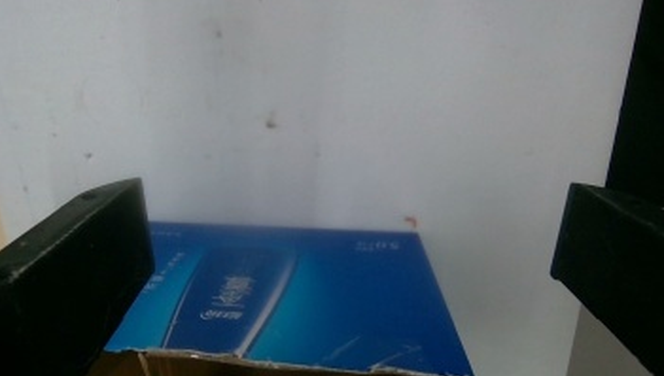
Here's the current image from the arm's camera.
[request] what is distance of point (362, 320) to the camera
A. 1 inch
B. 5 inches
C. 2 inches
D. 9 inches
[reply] D. 9 inches
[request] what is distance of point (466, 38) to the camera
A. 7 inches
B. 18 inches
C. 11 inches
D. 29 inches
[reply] C. 11 inches
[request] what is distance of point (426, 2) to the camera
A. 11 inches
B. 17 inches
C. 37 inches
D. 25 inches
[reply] A. 11 inches
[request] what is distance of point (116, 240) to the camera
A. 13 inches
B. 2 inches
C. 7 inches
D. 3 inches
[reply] D. 3 inches
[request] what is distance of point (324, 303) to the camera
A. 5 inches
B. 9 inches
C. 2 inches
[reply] B. 9 inches
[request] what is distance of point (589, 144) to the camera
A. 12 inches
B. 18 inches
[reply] A. 12 inches
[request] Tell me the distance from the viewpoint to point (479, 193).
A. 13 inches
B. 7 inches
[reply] A. 13 inches
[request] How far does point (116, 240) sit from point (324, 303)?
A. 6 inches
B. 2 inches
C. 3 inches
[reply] A. 6 inches
